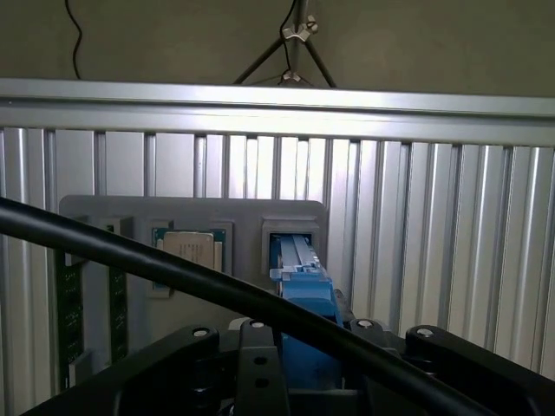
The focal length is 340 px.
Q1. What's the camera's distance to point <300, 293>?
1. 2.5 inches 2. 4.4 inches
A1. 2

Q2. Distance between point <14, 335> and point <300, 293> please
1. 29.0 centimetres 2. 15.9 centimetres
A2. 1

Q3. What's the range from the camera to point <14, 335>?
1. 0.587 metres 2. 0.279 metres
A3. 2

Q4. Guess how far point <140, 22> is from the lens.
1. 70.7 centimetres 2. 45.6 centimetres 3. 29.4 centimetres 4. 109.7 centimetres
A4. 4

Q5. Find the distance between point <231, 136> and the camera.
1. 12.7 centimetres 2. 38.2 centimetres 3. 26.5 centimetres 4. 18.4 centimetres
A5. 3

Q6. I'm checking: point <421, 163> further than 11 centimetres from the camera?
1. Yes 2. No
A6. 1

